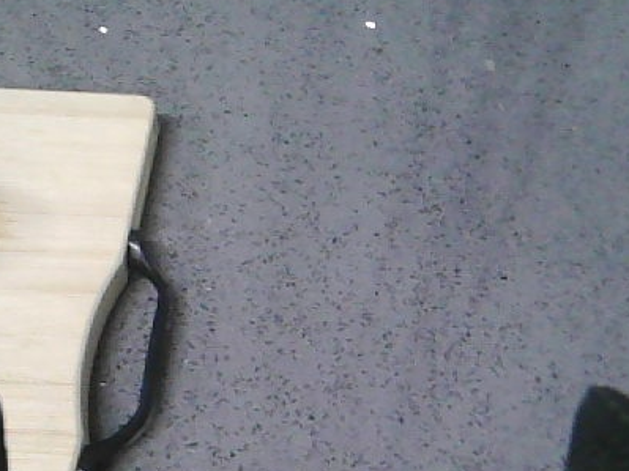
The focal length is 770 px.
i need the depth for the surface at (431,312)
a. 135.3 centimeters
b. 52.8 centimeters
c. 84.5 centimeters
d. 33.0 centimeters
d. 33.0 centimeters

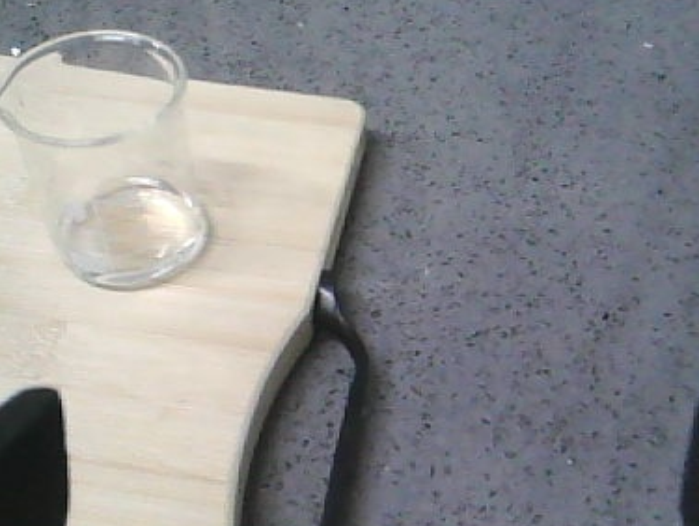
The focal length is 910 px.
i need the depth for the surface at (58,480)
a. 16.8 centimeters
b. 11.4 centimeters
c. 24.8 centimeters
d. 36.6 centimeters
b. 11.4 centimeters

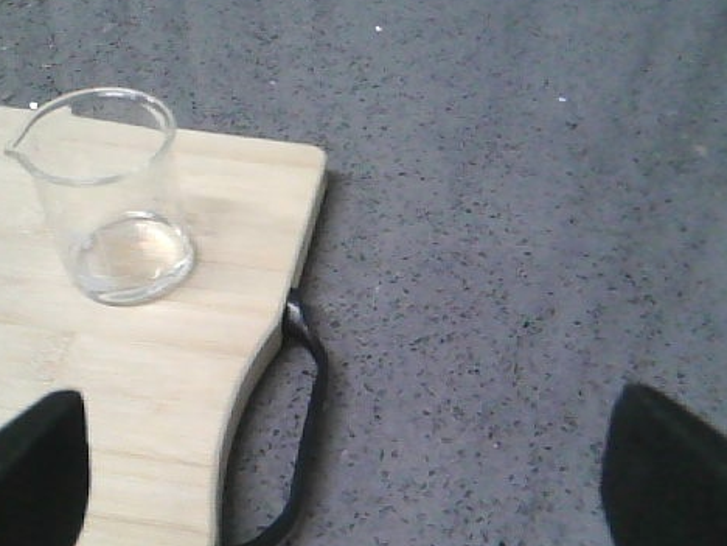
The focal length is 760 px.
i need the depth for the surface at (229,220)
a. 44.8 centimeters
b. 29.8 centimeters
b. 29.8 centimeters

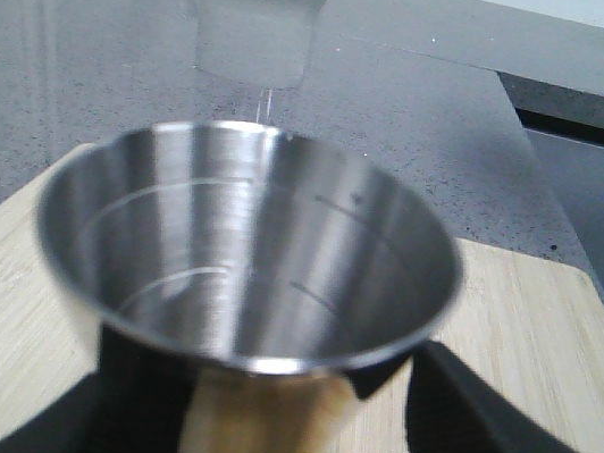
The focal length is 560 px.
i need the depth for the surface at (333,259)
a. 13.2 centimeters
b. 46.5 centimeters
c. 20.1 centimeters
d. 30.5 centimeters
a. 13.2 centimeters

